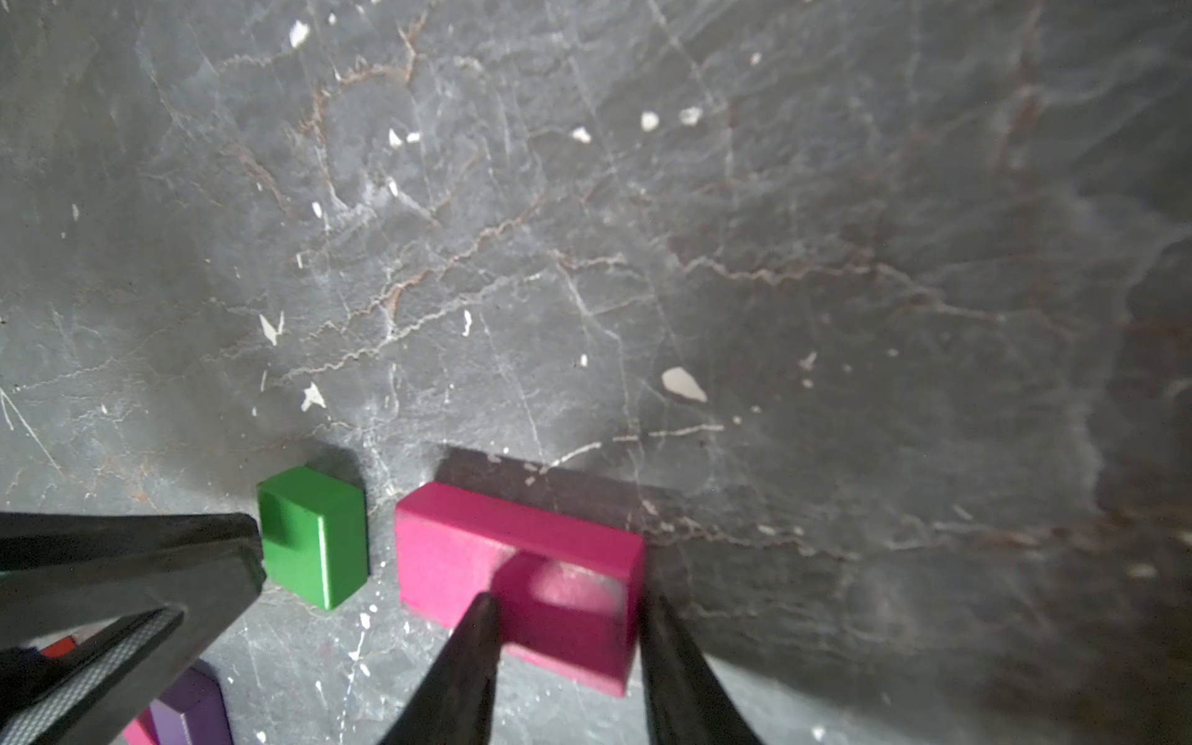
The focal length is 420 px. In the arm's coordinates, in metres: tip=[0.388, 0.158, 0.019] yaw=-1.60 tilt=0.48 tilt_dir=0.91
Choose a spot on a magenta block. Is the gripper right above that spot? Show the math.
Magenta block: pixel (516, 554)
Where the gripper would land: (580, 611)
Gap right in the image: about -0.011 m
Gap up in the image: about 0.015 m
Image right, in the arm's axes = (cos(yaw), sin(yaw)) = (cos(-1.60), sin(-1.60)) = (-0.029, -1.000)
Image up, in the arm's axes = (-sin(yaw), cos(yaw)) = (1.000, -0.029)
Move = gap right * image right + gap up * image up = -0.011 * (-0.029, -1.000) + 0.015 * (1.000, -0.029) = (0.015, 0.011) m
Goal = tip + move = (0.388, 0.158) + (0.015, 0.011) = (0.403, 0.169) m
Length of the move = sqrt(0.015^2 + 0.011^2) = 0.019 m
Lined up (within 0.02 m)? 0.019 < 0.02, so yes
